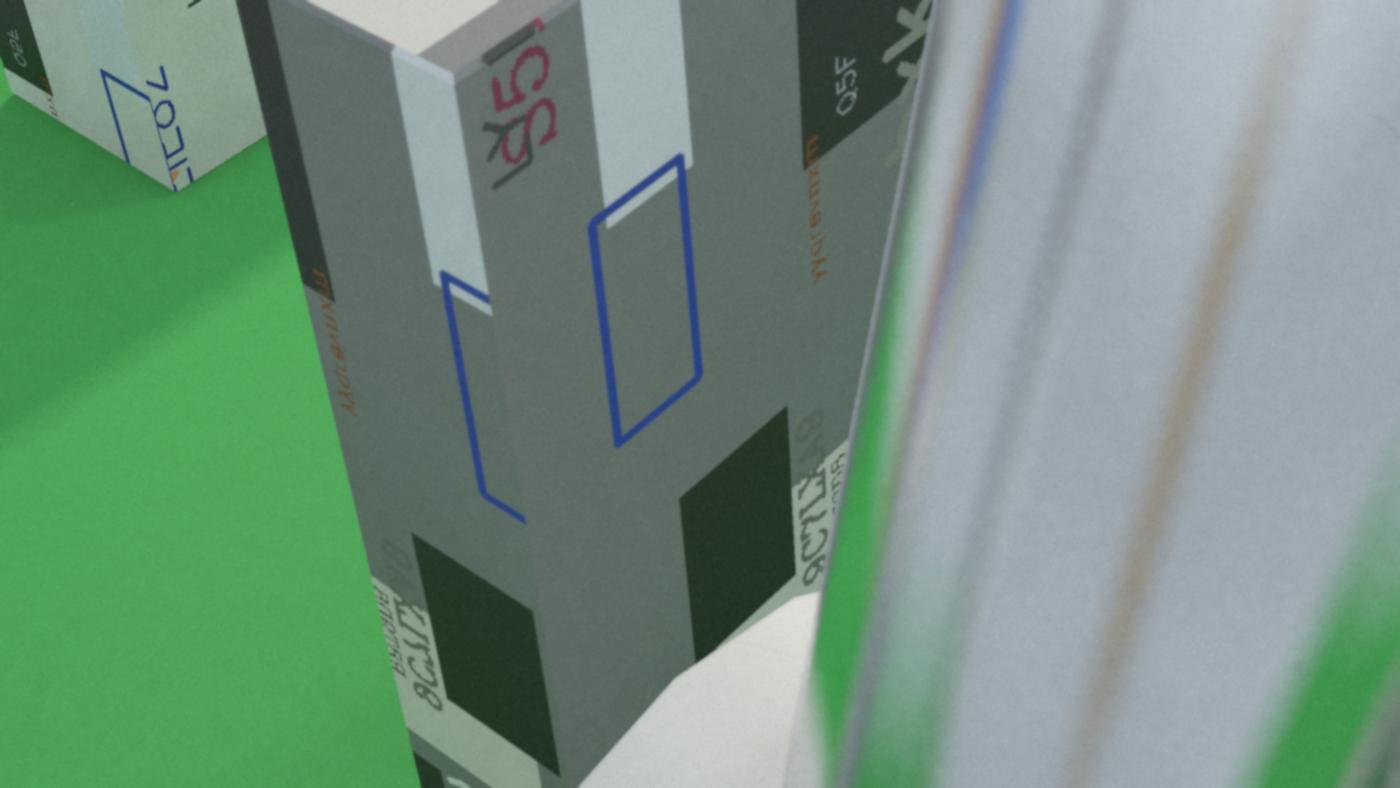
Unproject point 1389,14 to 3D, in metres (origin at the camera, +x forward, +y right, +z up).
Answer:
(0.145, 0.042, 0.023)

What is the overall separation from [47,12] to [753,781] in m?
0.362

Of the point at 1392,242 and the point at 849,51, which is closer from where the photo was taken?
the point at 1392,242

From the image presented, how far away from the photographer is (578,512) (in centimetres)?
32.4

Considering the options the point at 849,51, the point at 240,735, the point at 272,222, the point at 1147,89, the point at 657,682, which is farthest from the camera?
the point at 272,222

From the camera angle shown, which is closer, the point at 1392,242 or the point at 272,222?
the point at 1392,242

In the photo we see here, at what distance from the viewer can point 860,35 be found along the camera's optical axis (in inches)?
12.88

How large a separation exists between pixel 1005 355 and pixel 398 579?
19.8 cm

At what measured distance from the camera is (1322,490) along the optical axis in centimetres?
16.5

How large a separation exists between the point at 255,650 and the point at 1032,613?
284 mm

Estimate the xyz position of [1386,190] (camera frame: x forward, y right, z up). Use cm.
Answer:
(15.1, 4.4, 1.3)

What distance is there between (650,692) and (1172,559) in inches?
7.82

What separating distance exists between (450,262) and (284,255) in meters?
0.240

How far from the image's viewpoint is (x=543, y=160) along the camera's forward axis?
0.285 meters

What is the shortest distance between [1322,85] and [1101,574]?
0.042 metres

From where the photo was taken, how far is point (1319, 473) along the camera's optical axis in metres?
0.165

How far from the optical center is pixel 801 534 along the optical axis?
1.238 ft

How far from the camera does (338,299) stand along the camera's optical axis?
1.035ft

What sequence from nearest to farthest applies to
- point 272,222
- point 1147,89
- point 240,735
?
point 1147,89 → point 240,735 → point 272,222

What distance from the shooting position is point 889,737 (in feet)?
0.634

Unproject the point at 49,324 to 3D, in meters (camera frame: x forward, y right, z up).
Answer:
(0.510, -0.140, 0.015)

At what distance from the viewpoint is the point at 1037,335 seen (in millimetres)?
167
